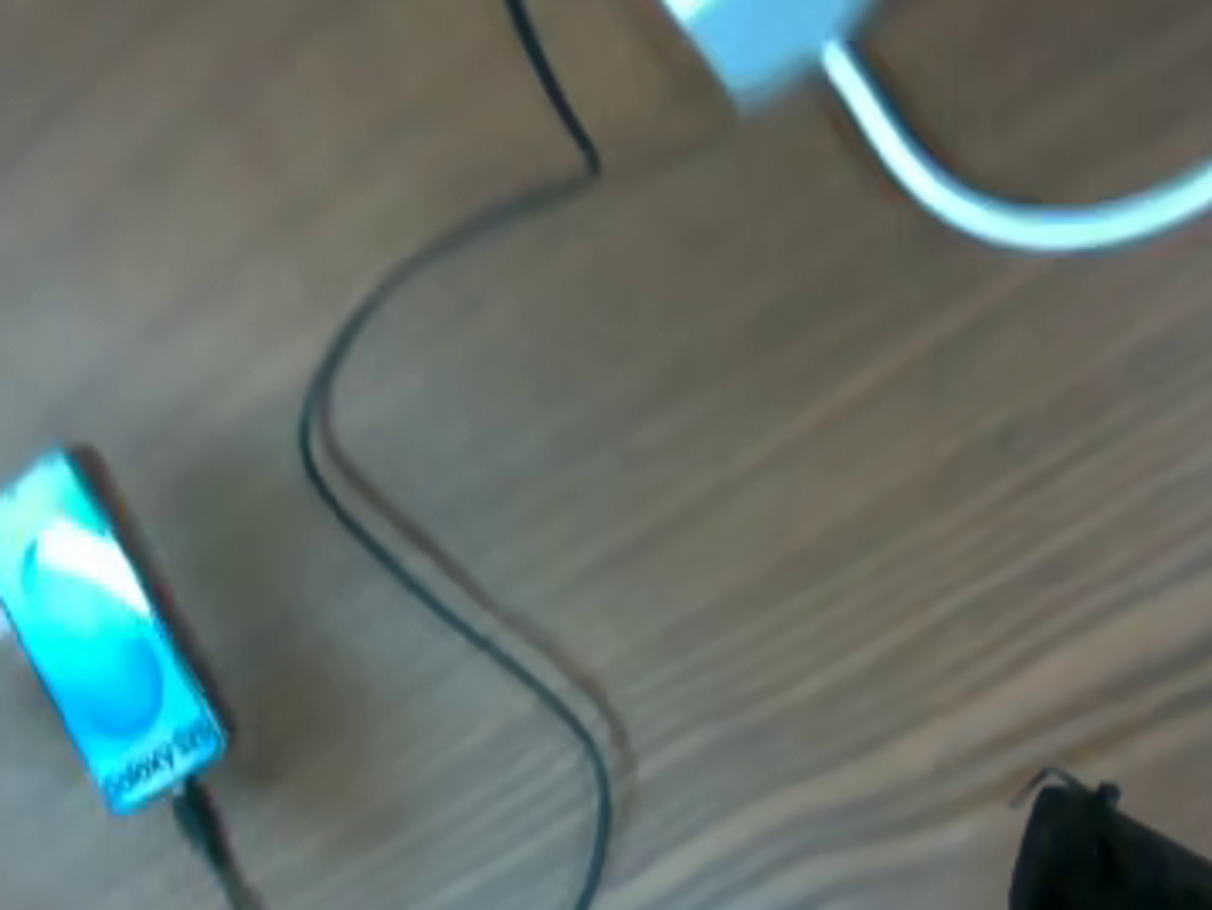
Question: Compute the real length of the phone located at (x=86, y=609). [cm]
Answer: About 14.2 cm.

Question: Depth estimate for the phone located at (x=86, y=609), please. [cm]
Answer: It's about 46.0 cm away.

